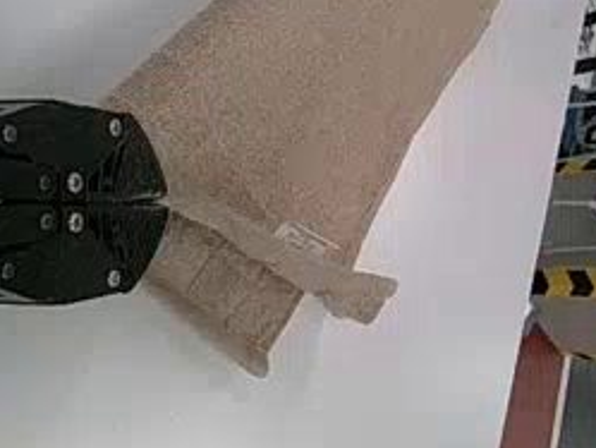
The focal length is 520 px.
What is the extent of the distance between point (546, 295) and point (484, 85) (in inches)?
81.95

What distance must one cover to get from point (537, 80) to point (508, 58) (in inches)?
3.02

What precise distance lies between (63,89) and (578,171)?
2694 millimetres

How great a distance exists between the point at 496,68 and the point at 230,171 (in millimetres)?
361

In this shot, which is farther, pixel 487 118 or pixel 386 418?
pixel 487 118

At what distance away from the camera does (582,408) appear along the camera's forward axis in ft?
9.77

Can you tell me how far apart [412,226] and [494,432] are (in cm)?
22.4

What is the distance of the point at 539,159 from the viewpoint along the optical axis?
1.902 feet

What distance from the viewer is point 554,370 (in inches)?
106.94

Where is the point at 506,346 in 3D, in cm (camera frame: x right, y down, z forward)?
(20.2, 11.8, 49.3)

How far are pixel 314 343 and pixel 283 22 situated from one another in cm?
18.8

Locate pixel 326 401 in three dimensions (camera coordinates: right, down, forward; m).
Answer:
(0.018, 0.107, 0.321)

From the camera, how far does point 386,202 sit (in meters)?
0.37

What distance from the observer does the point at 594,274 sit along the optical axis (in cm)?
213.0

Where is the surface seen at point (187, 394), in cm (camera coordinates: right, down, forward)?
(-5.2, 8.0, 25.6)

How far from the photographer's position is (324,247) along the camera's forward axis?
316 millimetres

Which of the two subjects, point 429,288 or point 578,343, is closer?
point 429,288

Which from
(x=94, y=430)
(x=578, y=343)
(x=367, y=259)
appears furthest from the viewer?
(x=578, y=343)

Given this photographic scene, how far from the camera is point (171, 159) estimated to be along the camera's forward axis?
0.806 feet

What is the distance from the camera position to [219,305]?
0.859 ft

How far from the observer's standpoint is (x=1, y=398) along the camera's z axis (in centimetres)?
20.2

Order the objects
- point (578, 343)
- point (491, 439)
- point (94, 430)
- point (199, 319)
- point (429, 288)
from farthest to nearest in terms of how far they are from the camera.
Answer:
point (578, 343), point (491, 439), point (429, 288), point (199, 319), point (94, 430)

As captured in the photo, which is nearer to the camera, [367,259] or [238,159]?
[238,159]
